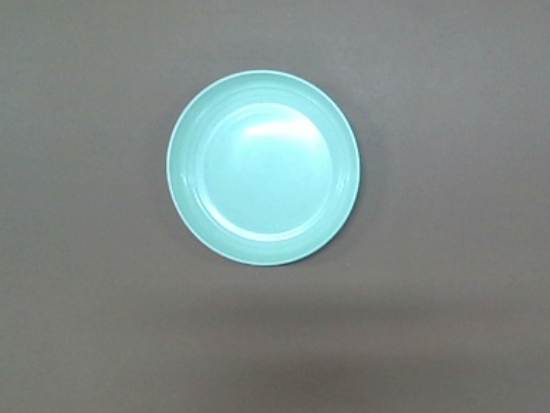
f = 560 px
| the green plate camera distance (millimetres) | 584 |
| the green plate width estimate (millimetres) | 197 |
